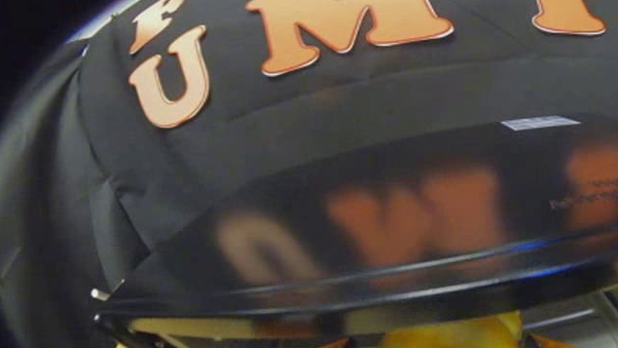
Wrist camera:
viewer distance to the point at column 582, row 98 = 50.6 centimeters
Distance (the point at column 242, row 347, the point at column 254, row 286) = 13.0 centimeters
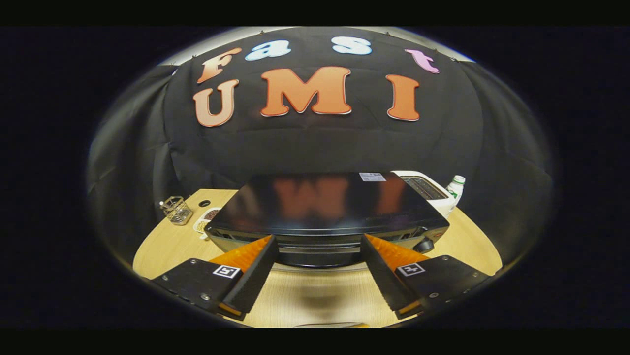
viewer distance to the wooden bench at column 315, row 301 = 23.5 centimeters
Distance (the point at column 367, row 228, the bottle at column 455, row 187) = 42.6 centimeters
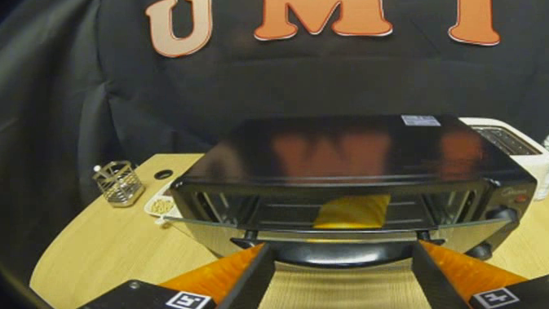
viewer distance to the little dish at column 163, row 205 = 58.3 centimeters
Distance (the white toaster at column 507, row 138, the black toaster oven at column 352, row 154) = 36.1 centimeters
